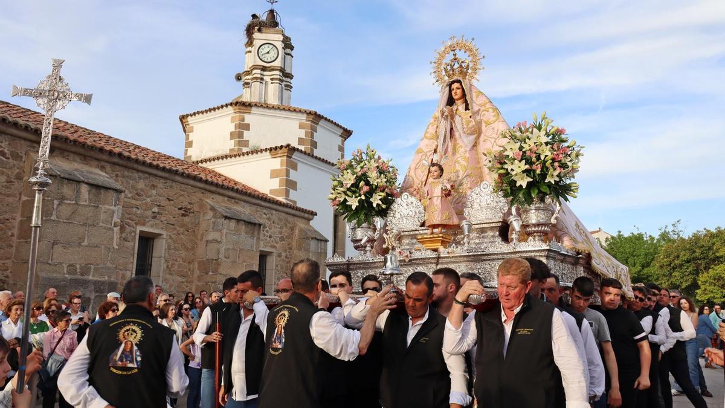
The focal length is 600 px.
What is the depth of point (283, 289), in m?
5.680
